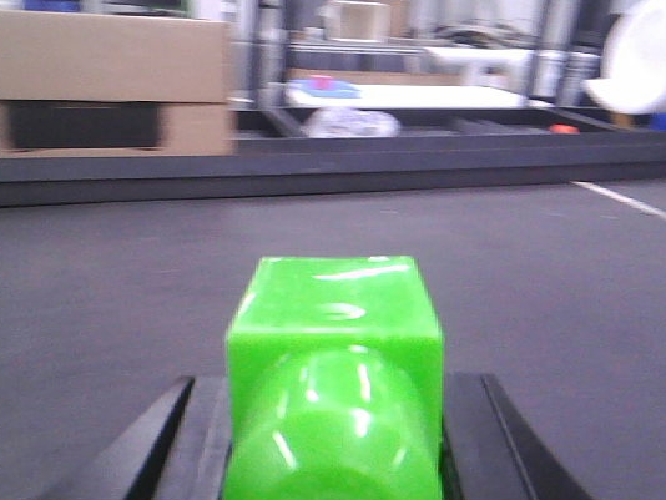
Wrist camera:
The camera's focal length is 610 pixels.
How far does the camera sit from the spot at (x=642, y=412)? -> 576 millimetres
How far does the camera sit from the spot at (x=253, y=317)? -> 103 millimetres
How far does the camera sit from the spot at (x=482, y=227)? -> 986 millimetres
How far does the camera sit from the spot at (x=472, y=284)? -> 798 millimetres
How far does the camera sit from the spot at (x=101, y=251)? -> 836 millimetres
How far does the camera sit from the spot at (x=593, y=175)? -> 1261 millimetres
